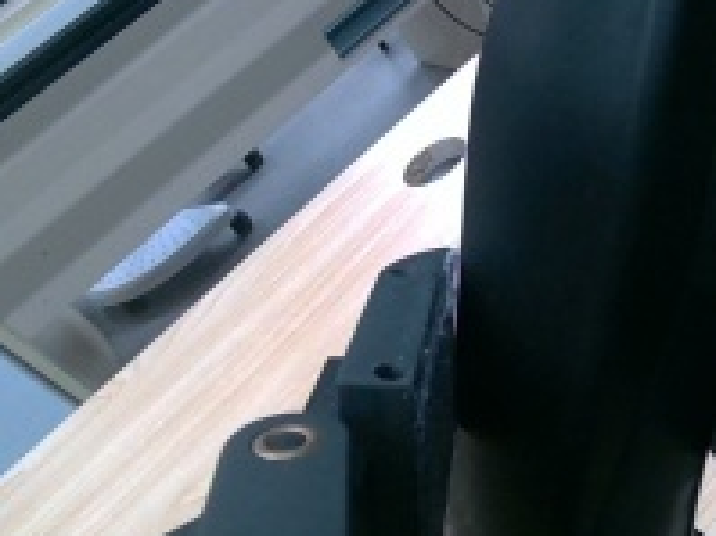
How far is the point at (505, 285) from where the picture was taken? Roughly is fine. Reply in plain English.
Its depth is about 0.1 meters.
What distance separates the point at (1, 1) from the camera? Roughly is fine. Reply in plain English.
1.5 meters or so.
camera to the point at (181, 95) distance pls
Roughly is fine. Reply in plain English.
Looks like 1.5 meters.
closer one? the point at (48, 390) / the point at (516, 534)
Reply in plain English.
The point at (516, 534) is in front.
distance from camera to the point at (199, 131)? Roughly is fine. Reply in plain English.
Around 1.5 meters.
